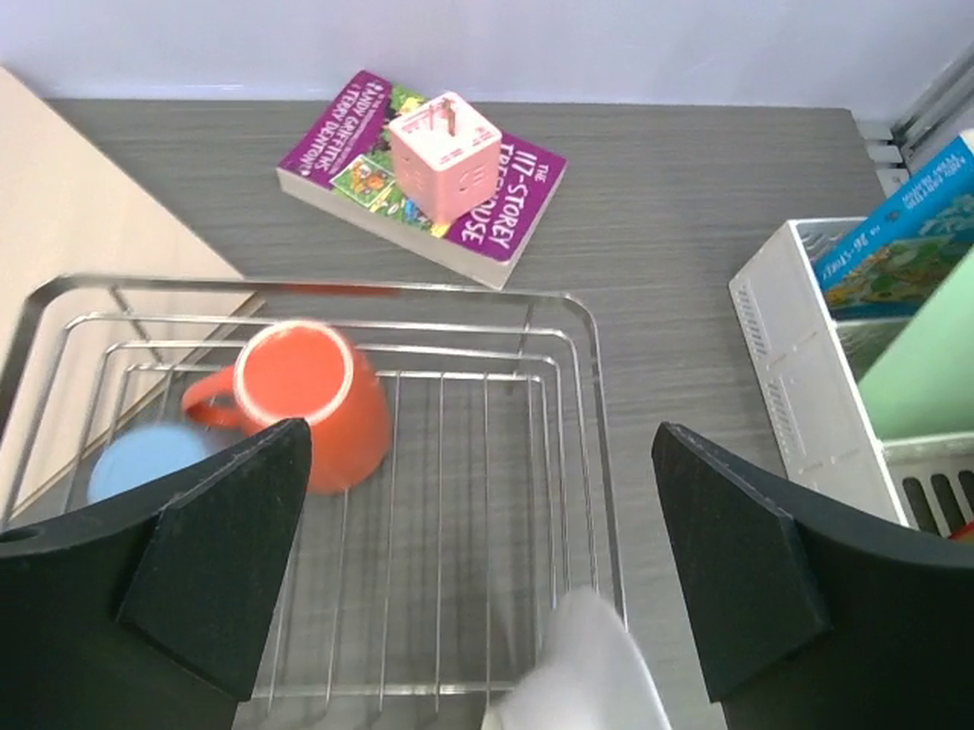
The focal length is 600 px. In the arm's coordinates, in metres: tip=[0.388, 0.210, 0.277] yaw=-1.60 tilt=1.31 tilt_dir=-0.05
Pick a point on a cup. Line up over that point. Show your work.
Cup: at (149, 452)
Going straight down, the gripper lands at: (456, 560)
Error right in the picture ≈ -0.139 m
Error up in the picture ≈ 0.028 m
Picture right, in the arm's axes = (cos(yaw), sin(yaw)) = (cos(-1.60), sin(-1.60)) = (-0.029, -1.000)
Picture up, in the arm's axes = (-sin(yaw), cos(yaw)) = (1.000, -0.029)
Move = error right * picture right + error up * picture up = -0.139 * (-0.029, -1.000) + 0.028 * (1.000, -0.029) = (0.032, 0.138) m
Target = tip + move = (0.388, 0.210) + (0.032, 0.138) = (0.420, 0.348) m
Distance to move = sqrt(0.032^2 + 0.138^2) = 0.142 m
Lined up before the move (within 0.02 m)? 0.142 >= 0.02, so no
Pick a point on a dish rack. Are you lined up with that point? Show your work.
Dish rack: at (423, 578)
Going straight down, the gripper lands at: (456, 560)
Error right in the picture ≈ -0.021 m
Error up in the picture ≈ -0.012 m
Picture right, in the arm's axes = (cos(yaw), sin(yaw)) = (cos(-1.60), sin(-1.60)) = (-0.029, -1.000)
Picture up, in the arm's axes = (-sin(yaw), cos(yaw)) = (1.000, -0.029)
Move = error right * picture right + error up * picture up = -0.021 * (-0.029, -1.000) + (-0.012) * (1.000, -0.029) = (-0.011, 0.021) m
Target = tip + move = (0.388, 0.210) + (-0.011, 0.021) = (0.377, 0.231) m
Distance to move = sqrt((-0.011)^2 + 0.021^2) = 0.024 m
Lined up (within 0.02 m)? 0.024 >= 0.02, so no
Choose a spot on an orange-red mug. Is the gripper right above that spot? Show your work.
Orange-red mug: at (299, 371)
Going straight down, the gripper lands at: (456, 560)
Error right in the picture ≈ -0.081 m
Error up in the picture ≈ 0.072 m
Picture right, in the arm's axes = (cos(yaw), sin(yaw)) = (cos(-1.60), sin(-1.60)) = (-0.029, -1.000)
Picture up, in the arm's axes = (-sin(yaw), cos(yaw)) = (1.000, -0.029)
Move = error right * picture right + error up * picture up = -0.081 * (-0.029, -1.000) + 0.072 * (1.000, -0.029) = (0.074, 0.079) m
Target = tip + move = (0.388, 0.210) + (0.074, 0.079) = (0.462, 0.289) m
Distance to move = sqrt(0.074^2 + 0.079^2) = 0.108 m
Lined up (within 0.02 m)? 0.108 >= 0.02, so no
